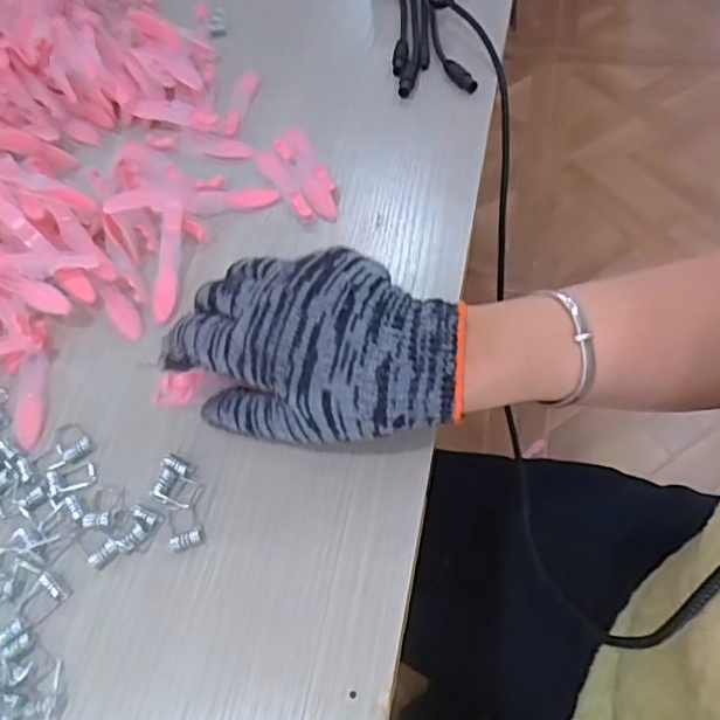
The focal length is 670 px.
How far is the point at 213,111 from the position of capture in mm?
474

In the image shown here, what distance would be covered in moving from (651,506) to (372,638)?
314 mm

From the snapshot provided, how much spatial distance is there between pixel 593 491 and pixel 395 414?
0.295 meters

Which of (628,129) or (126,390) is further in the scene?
(628,129)

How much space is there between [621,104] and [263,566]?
5.275 feet

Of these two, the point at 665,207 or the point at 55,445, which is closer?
the point at 55,445

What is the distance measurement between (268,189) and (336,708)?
29.6 centimetres

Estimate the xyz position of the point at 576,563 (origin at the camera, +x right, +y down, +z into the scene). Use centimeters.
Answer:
(16.1, 15.2, 50.0)

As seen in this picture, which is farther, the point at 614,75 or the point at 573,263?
the point at 614,75

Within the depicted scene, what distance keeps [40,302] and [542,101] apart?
54.31 inches

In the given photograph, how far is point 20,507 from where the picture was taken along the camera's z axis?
1.077ft

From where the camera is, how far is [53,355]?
382mm

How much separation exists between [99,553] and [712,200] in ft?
4.833

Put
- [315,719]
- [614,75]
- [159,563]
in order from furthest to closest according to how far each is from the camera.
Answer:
[614,75], [159,563], [315,719]

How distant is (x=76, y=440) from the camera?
0.349 m

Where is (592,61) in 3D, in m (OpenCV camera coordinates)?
(0.568, -0.732, 1.646)

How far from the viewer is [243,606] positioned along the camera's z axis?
0.301m

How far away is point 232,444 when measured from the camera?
33.6 cm

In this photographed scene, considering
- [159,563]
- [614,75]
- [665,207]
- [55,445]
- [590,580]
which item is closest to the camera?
[159,563]

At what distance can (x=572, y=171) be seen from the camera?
1.380 metres

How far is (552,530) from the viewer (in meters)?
0.508

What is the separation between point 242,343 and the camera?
288 mm

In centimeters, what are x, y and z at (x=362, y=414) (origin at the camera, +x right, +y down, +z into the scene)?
(0.1, 2.4, 29.5)
